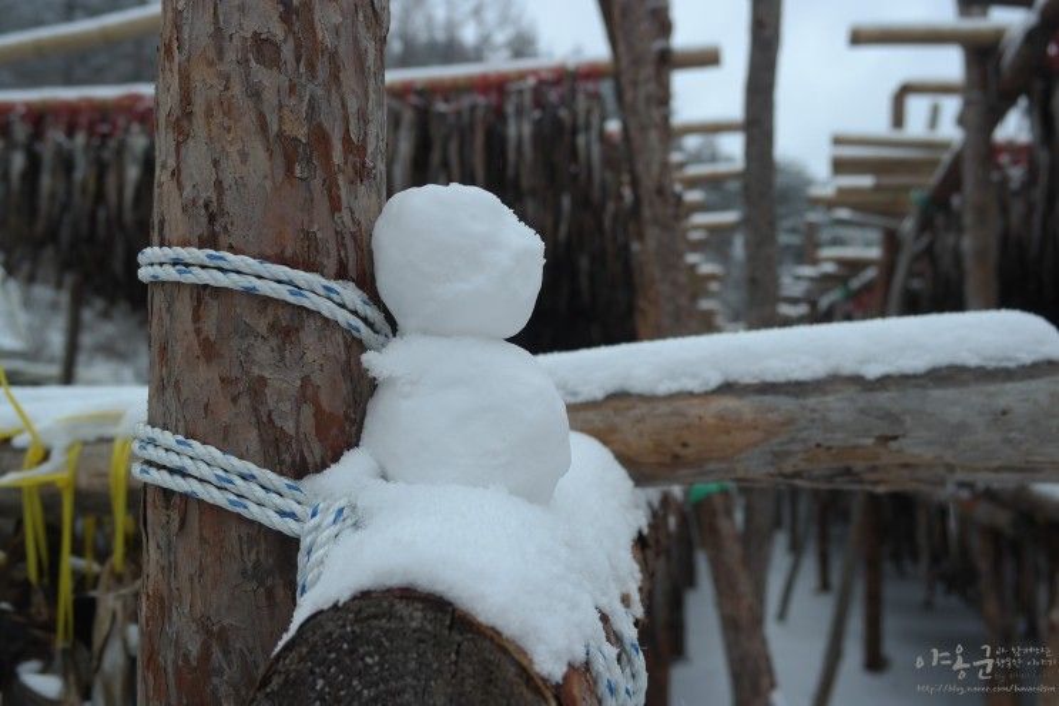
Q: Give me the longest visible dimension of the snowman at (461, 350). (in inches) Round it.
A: 6 in
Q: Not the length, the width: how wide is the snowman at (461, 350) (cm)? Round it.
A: 9 cm
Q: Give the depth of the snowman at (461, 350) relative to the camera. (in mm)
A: 571 mm
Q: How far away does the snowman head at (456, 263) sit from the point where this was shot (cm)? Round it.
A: 57 cm
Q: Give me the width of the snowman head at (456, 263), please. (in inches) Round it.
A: 4 in
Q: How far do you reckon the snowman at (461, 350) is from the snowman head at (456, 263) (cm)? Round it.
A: 5 cm
